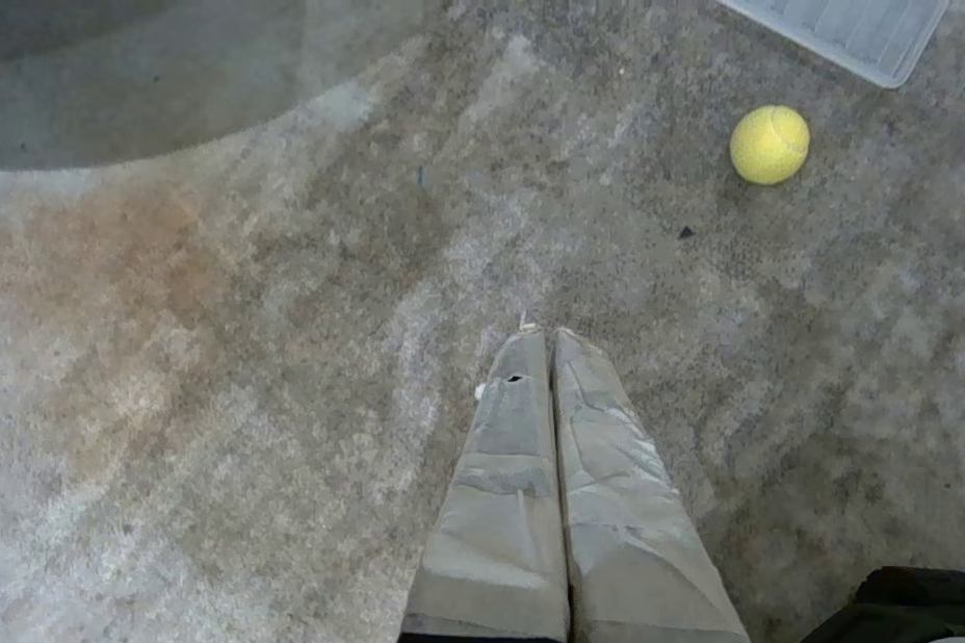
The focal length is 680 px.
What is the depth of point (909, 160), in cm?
62.6
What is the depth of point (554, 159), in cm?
63.2
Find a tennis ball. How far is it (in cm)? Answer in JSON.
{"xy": [771, 136], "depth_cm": 57.4}
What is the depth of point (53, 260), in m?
0.633
